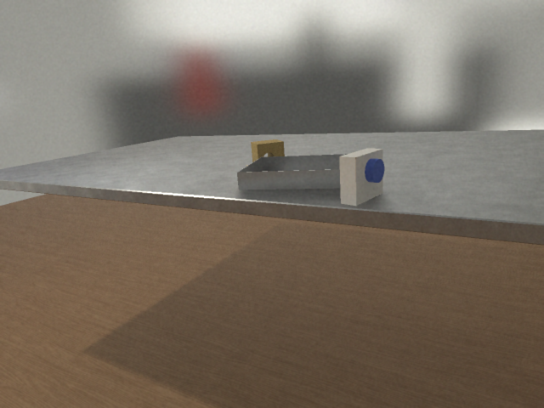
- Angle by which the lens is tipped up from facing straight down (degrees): 74
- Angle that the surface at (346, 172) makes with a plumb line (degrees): 0
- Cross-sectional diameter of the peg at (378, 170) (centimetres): 4.0
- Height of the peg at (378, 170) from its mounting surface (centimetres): 1.5
